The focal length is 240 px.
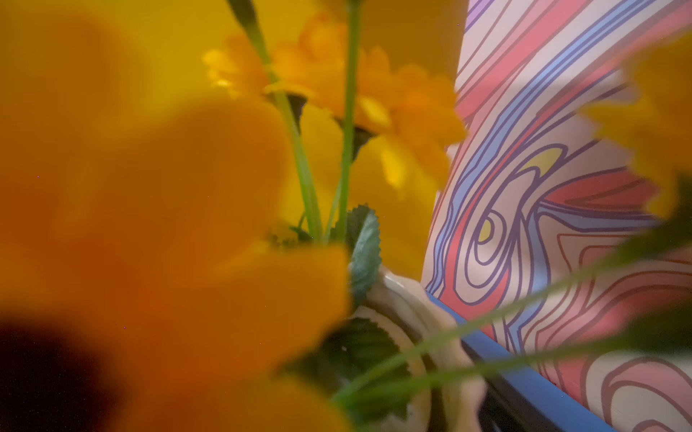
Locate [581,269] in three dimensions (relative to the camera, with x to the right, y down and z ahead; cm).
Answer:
(25.5, 5.1, 25.0)

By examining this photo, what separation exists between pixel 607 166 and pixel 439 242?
0.196 m

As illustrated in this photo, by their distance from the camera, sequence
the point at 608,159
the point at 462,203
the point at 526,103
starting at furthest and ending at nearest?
the point at 462,203 → the point at 526,103 → the point at 608,159

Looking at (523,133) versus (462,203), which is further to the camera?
(462,203)

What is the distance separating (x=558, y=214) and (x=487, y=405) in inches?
11.36

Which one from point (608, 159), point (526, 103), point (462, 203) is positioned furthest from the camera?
point (462, 203)

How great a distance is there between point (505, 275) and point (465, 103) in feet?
0.730

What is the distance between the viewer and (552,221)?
265 millimetres

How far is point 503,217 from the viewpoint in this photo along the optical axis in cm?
30.3

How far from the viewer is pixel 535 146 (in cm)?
27.5

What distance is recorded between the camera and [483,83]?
316 mm

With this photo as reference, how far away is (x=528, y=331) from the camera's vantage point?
0.953 ft

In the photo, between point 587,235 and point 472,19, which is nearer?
point 587,235

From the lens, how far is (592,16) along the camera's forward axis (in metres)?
0.227

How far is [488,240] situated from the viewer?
320 mm

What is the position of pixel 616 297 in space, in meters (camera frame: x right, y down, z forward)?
(0.270, 0.073, 0.232)

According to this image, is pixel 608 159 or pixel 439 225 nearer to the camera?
pixel 608 159

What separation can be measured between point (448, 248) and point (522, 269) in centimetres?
9.4

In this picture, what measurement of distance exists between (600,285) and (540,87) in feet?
0.660

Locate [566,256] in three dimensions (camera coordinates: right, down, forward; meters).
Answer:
(0.248, 0.041, 0.259)

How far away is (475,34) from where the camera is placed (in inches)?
12.53

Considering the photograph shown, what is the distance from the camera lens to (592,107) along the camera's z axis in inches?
9.22

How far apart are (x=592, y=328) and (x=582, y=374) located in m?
0.048
